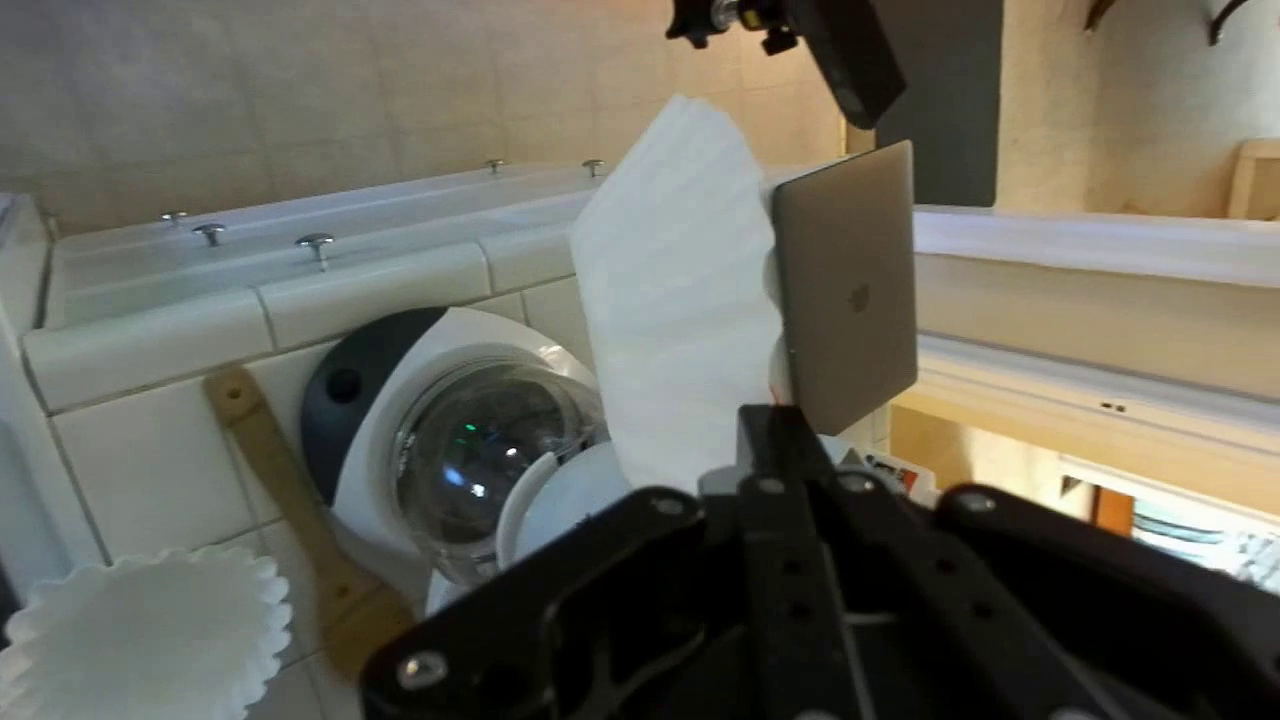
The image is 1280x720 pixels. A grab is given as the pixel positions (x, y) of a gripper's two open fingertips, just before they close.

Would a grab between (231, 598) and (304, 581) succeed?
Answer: Yes

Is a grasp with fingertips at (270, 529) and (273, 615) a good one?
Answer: Yes

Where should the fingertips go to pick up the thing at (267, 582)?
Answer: [[240, 578], [295, 569]]

